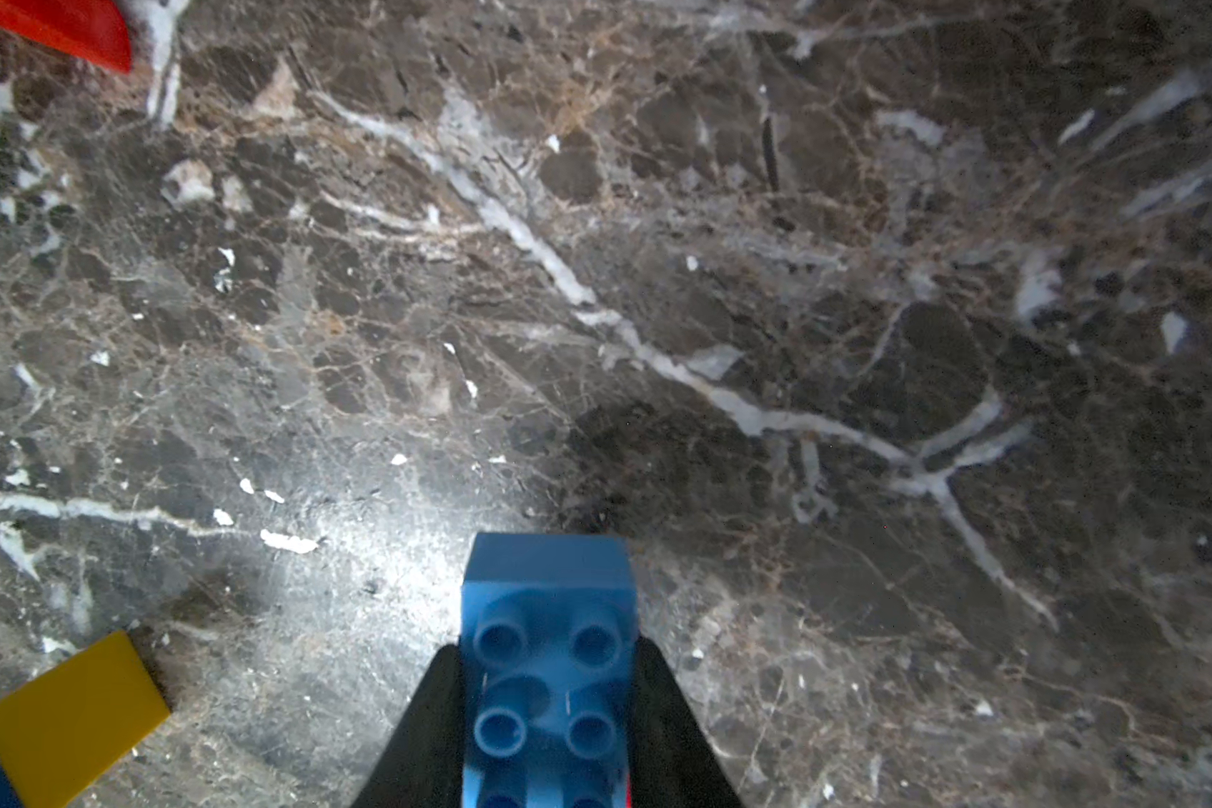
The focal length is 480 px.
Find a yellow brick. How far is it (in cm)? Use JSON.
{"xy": [61, 729], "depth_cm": 13.4}
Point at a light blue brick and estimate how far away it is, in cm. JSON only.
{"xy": [547, 598], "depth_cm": 8.5}
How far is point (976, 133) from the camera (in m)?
0.113
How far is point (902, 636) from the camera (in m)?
0.126
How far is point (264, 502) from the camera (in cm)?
14.7
